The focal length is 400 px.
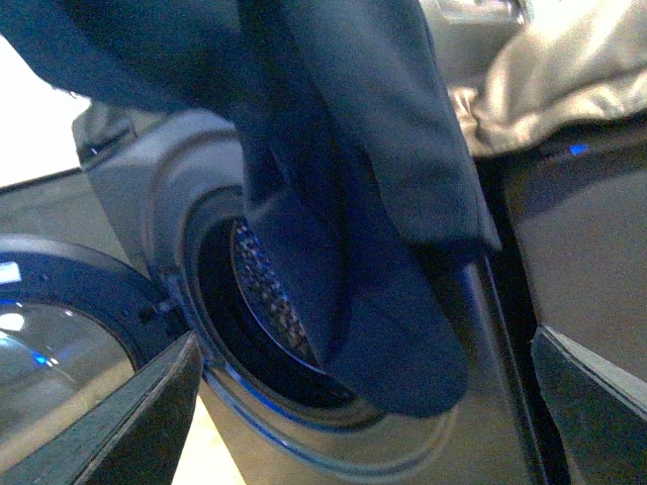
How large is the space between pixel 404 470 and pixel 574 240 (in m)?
0.356

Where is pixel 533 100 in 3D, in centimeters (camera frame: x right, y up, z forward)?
(13.6, 9.6, 25.9)

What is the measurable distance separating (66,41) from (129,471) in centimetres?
17.4

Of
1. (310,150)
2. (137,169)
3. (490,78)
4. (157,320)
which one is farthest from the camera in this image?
(157,320)

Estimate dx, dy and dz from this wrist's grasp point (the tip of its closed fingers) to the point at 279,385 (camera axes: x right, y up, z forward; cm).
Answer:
(-7.8, -19.6, 53.5)

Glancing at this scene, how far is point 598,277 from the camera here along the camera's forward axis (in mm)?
296

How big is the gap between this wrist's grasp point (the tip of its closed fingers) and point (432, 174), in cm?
13.9

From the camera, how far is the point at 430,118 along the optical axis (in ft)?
0.686

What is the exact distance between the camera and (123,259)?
2.007 feet

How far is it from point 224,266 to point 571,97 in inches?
19.19

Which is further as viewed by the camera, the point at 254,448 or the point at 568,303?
the point at 254,448

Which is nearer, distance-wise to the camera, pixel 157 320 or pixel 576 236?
pixel 576 236

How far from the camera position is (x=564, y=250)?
11.94 inches

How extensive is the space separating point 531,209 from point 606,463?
0.859 feet

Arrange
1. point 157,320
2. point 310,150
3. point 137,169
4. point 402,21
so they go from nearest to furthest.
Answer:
point 402,21 → point 310,150 → point 137,169 → point 157,320

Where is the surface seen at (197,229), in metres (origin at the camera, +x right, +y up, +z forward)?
(-0.165, 0.023, 0.526)

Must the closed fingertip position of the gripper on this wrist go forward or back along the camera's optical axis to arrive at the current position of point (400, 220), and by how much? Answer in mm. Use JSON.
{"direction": "forward", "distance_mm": 128}

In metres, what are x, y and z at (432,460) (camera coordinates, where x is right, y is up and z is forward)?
(0.123, -0.242, 0.454)

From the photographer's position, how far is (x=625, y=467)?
0.073m

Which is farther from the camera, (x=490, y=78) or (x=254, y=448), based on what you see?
(x=254, y=448)

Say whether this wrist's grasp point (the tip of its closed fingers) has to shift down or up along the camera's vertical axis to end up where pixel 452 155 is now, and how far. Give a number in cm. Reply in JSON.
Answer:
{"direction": "up", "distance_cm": 7.2}

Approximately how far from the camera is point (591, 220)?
283 millimetres

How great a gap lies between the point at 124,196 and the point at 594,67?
53.2 centimetres

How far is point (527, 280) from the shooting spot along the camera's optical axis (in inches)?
13.14

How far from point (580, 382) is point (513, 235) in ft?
0.904

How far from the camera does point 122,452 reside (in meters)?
0.068

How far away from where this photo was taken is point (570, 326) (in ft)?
1.066
